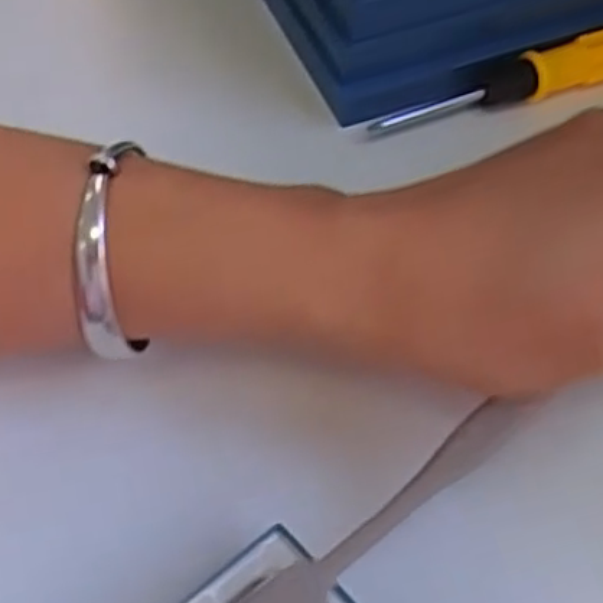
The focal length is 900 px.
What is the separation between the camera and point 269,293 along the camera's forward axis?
0.740 feet

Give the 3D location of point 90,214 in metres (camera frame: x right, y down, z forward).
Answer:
(-0.057, -0.024, 0.242)

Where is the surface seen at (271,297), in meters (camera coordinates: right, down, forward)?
(-0.007, -0.001, 0.226)

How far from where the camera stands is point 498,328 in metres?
0.221

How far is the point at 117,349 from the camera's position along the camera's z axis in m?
0.258

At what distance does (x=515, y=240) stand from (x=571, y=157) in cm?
2.8

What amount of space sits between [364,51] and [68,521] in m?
0.183

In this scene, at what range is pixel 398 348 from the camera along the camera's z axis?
227mm

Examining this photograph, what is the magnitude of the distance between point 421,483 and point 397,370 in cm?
2.9

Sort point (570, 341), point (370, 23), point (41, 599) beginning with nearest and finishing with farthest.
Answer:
1. point (570, 341)
2. point (41, 599)
3. point (370, 23)

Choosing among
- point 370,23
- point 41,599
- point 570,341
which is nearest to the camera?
point 570,341

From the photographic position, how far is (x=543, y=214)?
22.4cm

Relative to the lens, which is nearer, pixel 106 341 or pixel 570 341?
pixel 570 341

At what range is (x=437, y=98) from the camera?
0.337 metres

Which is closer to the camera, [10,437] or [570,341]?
[570,341]

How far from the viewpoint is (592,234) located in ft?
0.723

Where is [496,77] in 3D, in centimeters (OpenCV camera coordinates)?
(7.0, -8.1, 34.1)

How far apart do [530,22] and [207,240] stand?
173 millimetres

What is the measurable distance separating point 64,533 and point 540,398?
0.136 m

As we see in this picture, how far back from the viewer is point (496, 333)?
22.1 centimetres

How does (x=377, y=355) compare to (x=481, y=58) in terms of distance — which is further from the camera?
(x=481, y=58)

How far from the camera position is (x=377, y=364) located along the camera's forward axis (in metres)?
0.230
